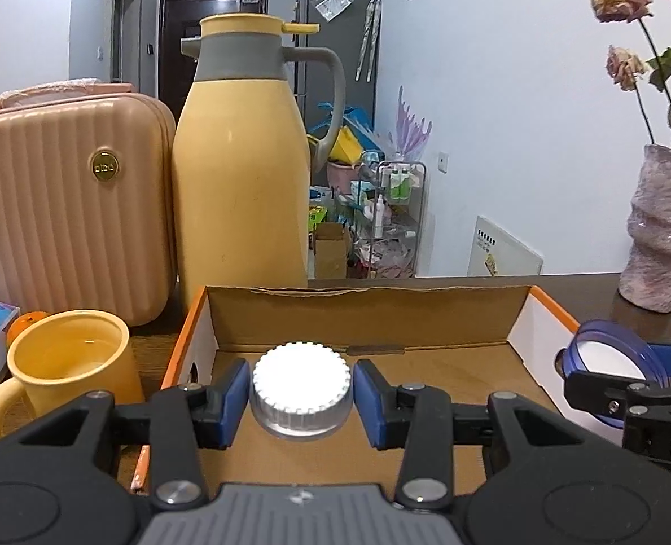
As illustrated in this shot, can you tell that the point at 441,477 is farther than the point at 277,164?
No

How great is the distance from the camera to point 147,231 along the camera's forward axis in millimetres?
353

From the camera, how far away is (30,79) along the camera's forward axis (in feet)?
6.095

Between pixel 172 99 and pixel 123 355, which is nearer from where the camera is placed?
pixel 123 355

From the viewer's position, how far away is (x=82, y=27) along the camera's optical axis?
1996 mm

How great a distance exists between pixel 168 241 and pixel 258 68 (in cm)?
18.5

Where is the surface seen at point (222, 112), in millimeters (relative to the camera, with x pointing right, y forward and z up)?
(-97, 340, 140)

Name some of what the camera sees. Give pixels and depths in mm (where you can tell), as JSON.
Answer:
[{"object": "tall yellow thermos jug", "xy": [243, 171], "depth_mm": 354}, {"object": "open cardboard box", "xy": [362, 318], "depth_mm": 389}, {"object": "peach ribbed case", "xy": [40, 205], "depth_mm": 315}, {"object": "yellow mug", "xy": [71, 377]}, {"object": "white ribbed bottle cap", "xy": [302, 389], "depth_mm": 141}]

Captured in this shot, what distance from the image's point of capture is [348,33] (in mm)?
2561

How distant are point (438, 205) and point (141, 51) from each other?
324.1 centimetres

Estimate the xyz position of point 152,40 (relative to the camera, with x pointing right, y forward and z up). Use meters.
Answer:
(-1.863, 3.596, 2.419)

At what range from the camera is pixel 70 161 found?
1.008 feet

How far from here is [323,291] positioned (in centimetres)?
37.4

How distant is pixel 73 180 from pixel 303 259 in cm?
24.4

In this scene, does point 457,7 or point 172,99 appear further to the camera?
point 172,99

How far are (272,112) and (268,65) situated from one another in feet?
0.149

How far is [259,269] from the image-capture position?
1.292 ft

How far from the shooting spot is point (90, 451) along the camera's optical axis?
6.5cm
